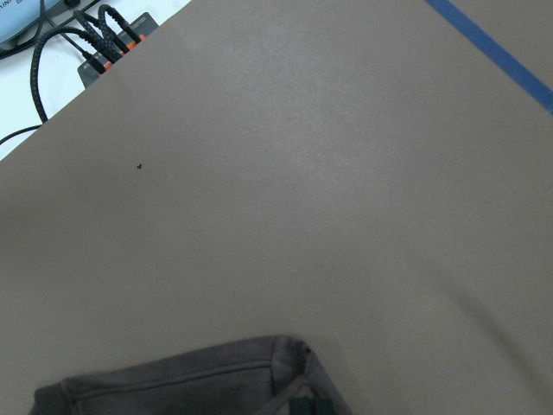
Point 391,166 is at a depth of 23.8 cm.
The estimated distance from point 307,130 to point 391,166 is 5.7 cm.
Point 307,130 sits 25.3 cm from the camera.
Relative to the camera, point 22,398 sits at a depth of 25.2 cm.
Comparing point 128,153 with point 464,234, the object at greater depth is point 128,153.
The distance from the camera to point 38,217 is 27.7 cm.
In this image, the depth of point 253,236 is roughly 24.5 cm.
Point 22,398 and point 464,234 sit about 28.7 cm from each other.
